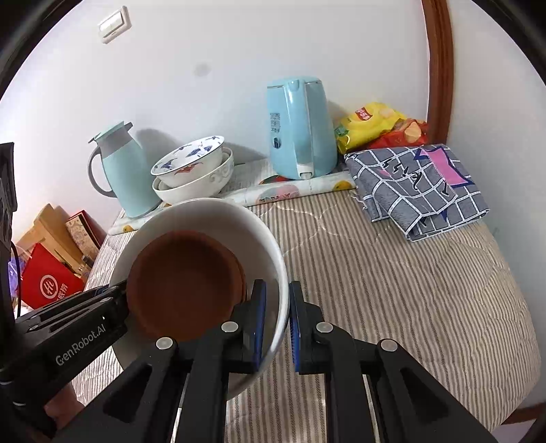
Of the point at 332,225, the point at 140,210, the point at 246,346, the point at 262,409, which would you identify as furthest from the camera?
the point at 140,210

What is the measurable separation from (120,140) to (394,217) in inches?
22.41

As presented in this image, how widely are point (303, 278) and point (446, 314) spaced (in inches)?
8.45

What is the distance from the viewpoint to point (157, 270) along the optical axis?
116 millimetres

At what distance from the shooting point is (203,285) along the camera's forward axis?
0.120m

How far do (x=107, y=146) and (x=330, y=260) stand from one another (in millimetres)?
523

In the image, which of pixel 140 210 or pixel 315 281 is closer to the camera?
pixel 315 281

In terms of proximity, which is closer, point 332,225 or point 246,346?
point 246,346

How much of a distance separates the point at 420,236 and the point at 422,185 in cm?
10.1

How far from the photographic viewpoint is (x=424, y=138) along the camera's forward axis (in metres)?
0.318

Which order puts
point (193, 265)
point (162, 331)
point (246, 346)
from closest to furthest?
1. point (246, 346)
2. point (162, 331)
3. point (193, 265)

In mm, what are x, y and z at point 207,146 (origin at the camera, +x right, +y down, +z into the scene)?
(-164, -191, 490)

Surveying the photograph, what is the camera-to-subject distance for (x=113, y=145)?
360 mm

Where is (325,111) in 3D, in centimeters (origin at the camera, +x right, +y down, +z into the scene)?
(10.1, -21.4, 36.1)

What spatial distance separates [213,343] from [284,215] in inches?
12.58

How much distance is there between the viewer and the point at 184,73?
0.380m

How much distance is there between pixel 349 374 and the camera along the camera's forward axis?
0.049 meters

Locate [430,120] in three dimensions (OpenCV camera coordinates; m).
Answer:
(0.470, -0.313, 0.449)

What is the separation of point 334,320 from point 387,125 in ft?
1.327

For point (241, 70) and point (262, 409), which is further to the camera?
point (241, 70)

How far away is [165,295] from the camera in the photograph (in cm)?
11.2

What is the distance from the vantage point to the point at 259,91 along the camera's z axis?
434 mm

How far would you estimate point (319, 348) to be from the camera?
2.62 inches
